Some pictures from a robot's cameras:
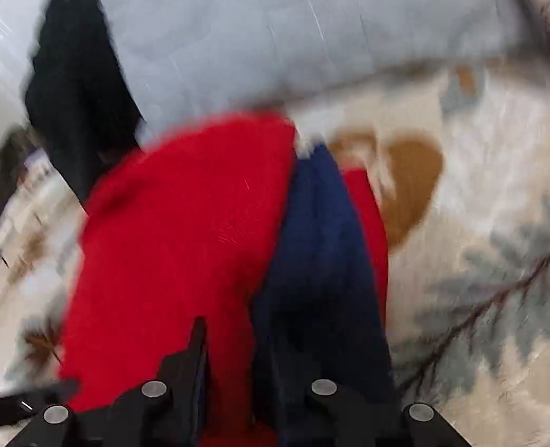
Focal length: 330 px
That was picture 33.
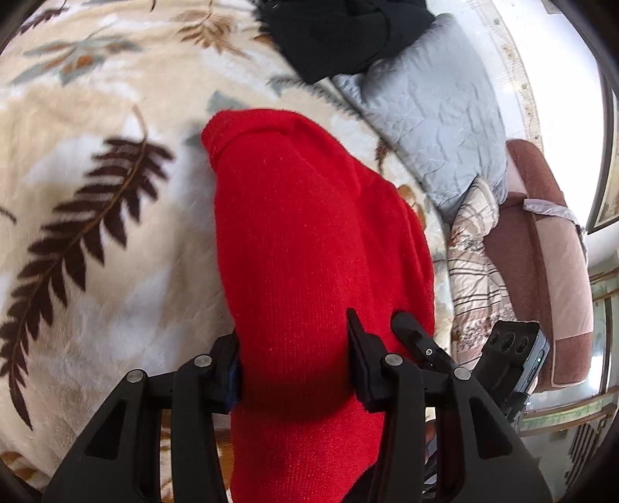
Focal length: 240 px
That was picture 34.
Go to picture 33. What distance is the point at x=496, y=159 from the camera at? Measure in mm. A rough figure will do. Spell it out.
One hundred sixty-five millimetres
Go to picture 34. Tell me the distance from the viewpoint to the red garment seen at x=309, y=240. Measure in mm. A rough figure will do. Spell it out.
One hundred thirteen millimetres
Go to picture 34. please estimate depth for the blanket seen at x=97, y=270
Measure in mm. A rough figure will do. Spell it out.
One hundred one millimetres
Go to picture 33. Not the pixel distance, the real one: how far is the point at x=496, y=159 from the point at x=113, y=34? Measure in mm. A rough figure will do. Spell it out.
Three hundred seventy-three millimetres
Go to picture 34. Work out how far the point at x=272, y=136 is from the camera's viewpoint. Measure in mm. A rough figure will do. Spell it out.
One hundred forty millimetres
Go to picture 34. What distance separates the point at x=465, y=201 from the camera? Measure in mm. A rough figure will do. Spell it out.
Five hundred twenty-eight millimetres
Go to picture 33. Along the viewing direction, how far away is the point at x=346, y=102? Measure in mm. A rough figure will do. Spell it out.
Two hundred sixty-seven millimetres
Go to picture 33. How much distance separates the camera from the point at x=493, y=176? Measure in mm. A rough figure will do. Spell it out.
One hundred sixty millimetres
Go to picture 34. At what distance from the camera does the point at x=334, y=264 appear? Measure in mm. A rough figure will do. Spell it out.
One hundred fifteen millimetres
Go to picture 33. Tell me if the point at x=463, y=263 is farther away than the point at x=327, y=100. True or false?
False
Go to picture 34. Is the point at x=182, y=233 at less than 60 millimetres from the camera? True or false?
False
